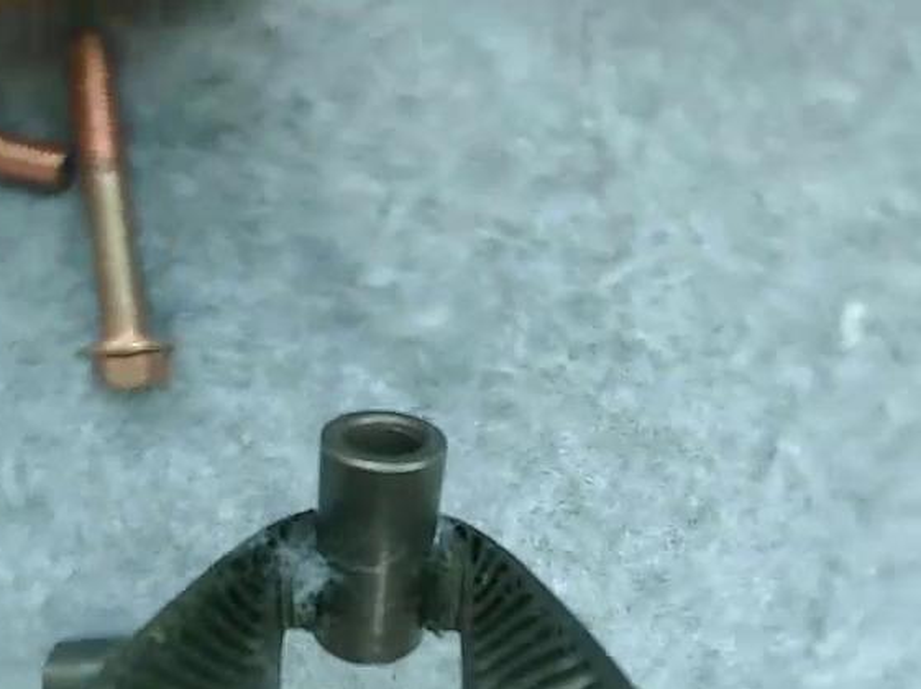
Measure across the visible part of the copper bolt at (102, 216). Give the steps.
Real span ≈ 6.8 cm
Edges: (72, 70), (138, 388)
Apparent span = √((138 − 72)² + (388 − 70)²) = 325 px
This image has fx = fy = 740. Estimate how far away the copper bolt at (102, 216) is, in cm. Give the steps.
Depth = focal length × real span ÷ apparent span = 740 × 6.8 ÷ 325 = 15.5 cm
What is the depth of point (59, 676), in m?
0.169
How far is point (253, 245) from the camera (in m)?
0.167
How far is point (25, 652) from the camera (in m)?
0.184
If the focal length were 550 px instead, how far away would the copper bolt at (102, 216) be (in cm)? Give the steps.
Depth = focal length × real span ÷ apparent span = 550 × 6.8 ÷ 325 = 11.5 cm
